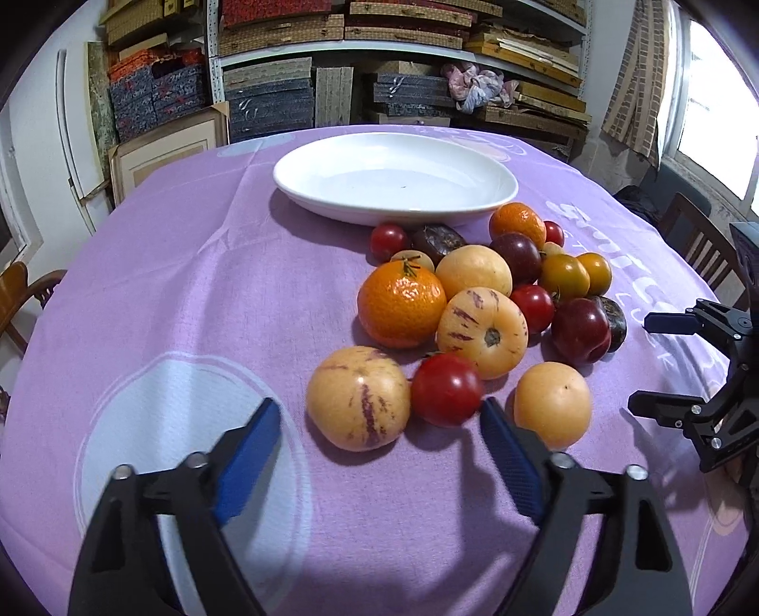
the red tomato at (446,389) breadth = 0.029 m
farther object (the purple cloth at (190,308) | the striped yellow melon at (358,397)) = the purple cloth
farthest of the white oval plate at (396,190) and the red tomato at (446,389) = the white oval plate
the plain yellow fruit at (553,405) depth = 0.107 m
